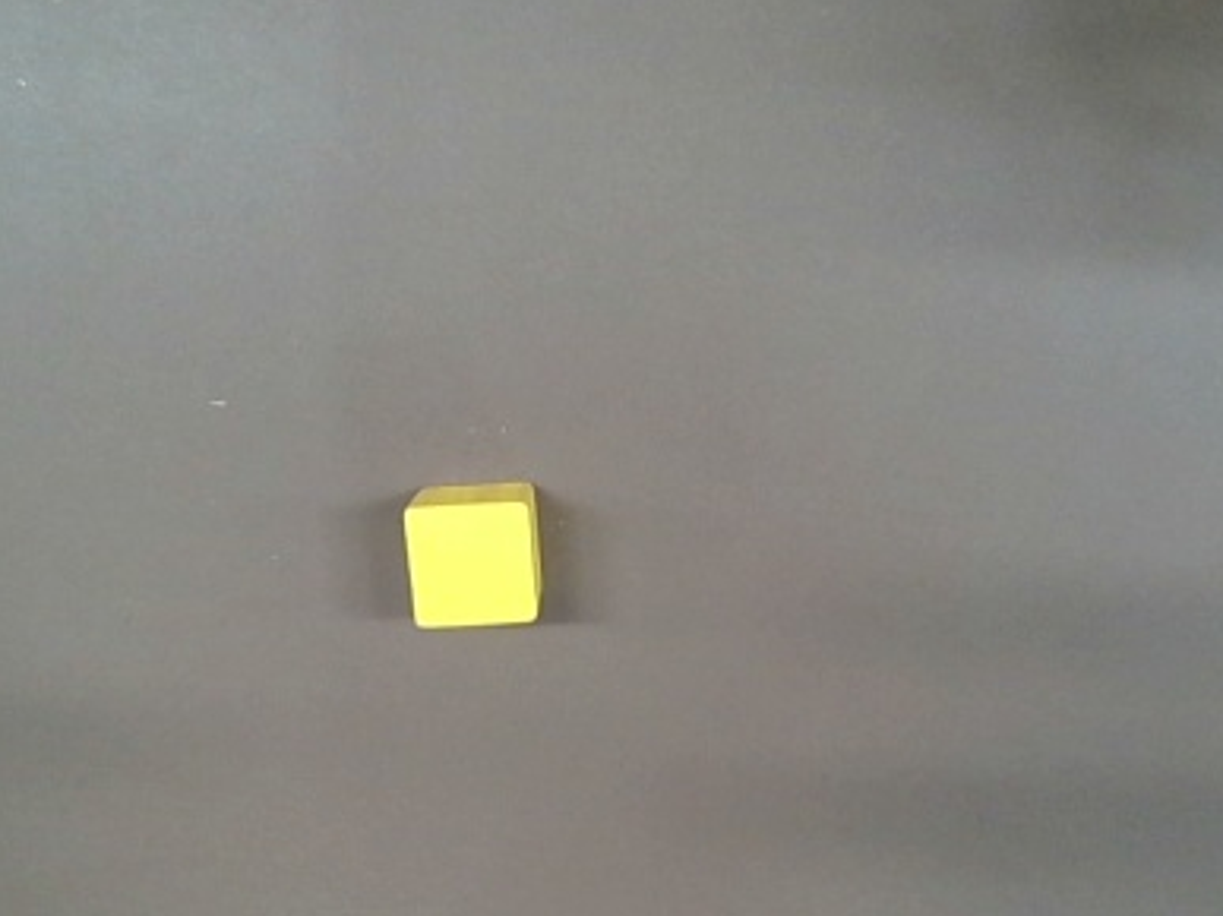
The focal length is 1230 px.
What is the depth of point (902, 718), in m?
0.547
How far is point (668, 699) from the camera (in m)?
0.550
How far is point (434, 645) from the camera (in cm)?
54.7
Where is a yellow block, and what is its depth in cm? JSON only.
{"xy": [469, 535], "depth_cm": 48.3}
